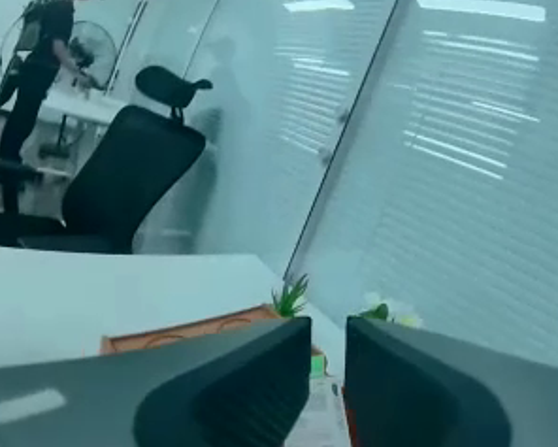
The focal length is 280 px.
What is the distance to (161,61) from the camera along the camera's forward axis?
5.666ft

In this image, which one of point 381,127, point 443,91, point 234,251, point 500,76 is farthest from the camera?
point 234,251

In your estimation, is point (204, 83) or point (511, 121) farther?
point (204, 83)

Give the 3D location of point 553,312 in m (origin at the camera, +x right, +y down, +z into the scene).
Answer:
(0.405, 0.155, 0.313)

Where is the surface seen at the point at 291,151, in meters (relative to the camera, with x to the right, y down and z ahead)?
(0.030, -0.191, 0.747)

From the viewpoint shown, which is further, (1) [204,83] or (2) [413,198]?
(1) [204,83]

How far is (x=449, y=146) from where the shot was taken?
0.441m

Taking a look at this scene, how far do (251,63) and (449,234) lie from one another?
856mm

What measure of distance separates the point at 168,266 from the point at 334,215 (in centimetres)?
39.2

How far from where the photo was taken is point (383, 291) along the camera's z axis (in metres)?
0.541

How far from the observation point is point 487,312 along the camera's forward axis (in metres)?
0.393

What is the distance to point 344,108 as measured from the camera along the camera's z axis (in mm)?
608

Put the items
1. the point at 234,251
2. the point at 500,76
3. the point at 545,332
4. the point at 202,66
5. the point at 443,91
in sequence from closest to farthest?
the point at 545,332
the point at 500,76
the point at 443,91
the point at 234,251
the point at 202,66

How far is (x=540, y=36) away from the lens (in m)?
0.296

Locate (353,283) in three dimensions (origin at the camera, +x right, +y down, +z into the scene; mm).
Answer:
(156, 132, 597)

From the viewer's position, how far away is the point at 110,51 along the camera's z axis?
2777 millimetres

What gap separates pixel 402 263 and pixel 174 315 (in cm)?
43.1

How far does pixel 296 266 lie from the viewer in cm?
71.7

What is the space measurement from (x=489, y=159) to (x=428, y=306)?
284 millimetres

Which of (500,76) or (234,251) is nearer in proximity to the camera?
(500,76)

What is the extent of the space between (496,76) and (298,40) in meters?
0.582

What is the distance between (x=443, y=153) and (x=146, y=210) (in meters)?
0.930

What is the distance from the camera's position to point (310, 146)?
0.693m
